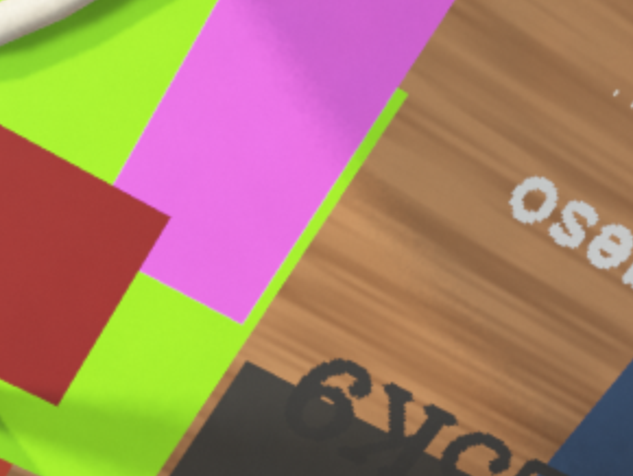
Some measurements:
1. Give the depth of the spot at pixel (x=147, y=282) relative to the camera. Use centimetres.
12.9cm
2. How far from the camera would you say the spot at pixel (x=108, y=439) is? Use centimetres.
13.9cm
3. Give me the direct distance from the spot at pixel (x=356, y=315) to the spot at pixel (x=70, y=182). Use centimetres.
4.5cm
4. Checking: how far is the spot at pixel (x=108, y=439) from the spot at pixel (x=420, y=136)? Use centimetres.
6.7cm
5. Camera distance of the spot at pixel (x=420, y=136)? Use centimetres.
12.3cm
6. At what distance from the camera does the spot at pixel (x=356, y=315) appear? Use centimetres.
13.3cm
